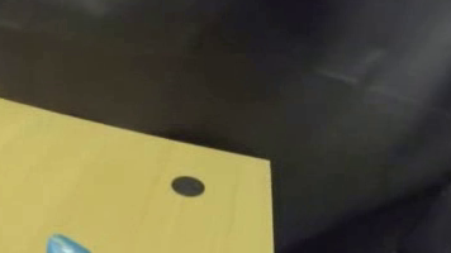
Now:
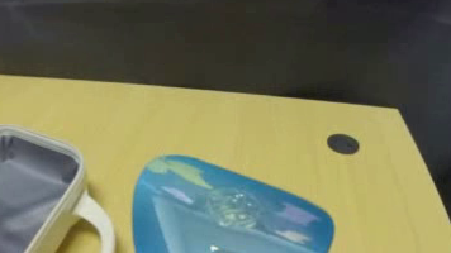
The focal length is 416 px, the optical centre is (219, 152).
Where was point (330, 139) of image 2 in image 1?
[175, 180]
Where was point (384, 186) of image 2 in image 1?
[213, 232]
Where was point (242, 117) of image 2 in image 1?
[105, 148]
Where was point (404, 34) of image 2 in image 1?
[280, 83]
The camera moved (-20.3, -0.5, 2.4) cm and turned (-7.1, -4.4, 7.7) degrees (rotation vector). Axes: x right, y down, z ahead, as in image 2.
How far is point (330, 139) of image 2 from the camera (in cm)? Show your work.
Match in image 1: (175, 180)
Lens distortion: small
With the camera's turn undone = (175, 180) rotated by (7.1, 4.4, -7.7) degrees = (208, 132)
Parallax in x = 208 - 330 = -122 px
Pixels from centre = 208 - 219 = -11 px
Depth = (focal length × move right - pixels from centre × move ahead) / parallax = (416 × (-20.3) - (-11) × 2.4) / (-122) = (-8444.8 - (-26.4)) / (-122) = -8418.4 / (-122) = 69.0 cm
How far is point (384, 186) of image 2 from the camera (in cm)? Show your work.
Match in image 1: (213, 232)
Lens distortion: too large to triangulate
Depth by eye ≈ 59.9 cm
